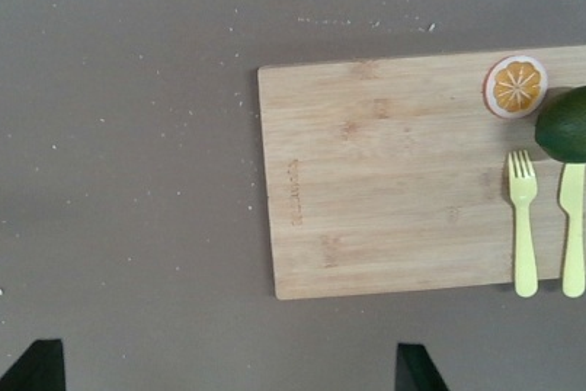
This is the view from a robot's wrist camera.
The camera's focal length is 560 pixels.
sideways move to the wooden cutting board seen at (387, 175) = 123 mm to the right.
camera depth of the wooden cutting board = 535 mm.
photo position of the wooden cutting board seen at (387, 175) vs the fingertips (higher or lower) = Higher.
